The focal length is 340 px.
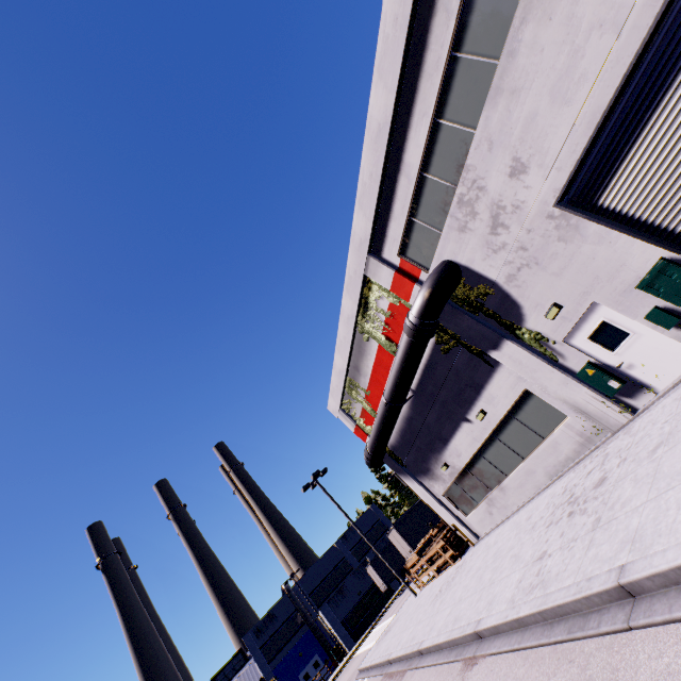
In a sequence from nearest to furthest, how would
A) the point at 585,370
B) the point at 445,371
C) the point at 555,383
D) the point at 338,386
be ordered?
1. the point at 585,370
2. the point at 555,383
3. the point at 445,371
4. the point at 338,386

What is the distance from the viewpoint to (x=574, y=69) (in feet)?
24.1

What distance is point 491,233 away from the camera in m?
10.1

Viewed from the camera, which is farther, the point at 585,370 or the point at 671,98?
the point at 585,370

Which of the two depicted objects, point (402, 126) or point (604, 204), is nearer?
point (604, 204)

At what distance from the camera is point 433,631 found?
1134cm

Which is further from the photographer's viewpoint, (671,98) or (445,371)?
(445,371)

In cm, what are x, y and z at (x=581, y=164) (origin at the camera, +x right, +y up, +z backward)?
(576, 421, -813)

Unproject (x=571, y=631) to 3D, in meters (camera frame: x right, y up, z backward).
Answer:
(3.45, -4.33, -5.07)

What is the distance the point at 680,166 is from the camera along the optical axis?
7.05 metres

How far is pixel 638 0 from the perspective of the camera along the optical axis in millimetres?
6332

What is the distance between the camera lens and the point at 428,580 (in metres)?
20.7

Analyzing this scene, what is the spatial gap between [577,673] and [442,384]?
33.6ft

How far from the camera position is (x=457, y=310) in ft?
39.2

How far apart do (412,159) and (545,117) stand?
3.88 m

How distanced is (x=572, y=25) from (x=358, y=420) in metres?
18.3

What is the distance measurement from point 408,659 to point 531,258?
48.7 ft

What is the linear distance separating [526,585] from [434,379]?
8126 millimetres

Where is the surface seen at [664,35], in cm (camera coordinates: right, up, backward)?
(619, 582, -650)

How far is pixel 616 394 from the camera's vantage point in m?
9.54

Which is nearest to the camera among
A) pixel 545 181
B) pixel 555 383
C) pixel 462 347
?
pixel 545 181

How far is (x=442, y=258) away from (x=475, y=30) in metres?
5.85

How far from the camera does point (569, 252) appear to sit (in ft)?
29.1
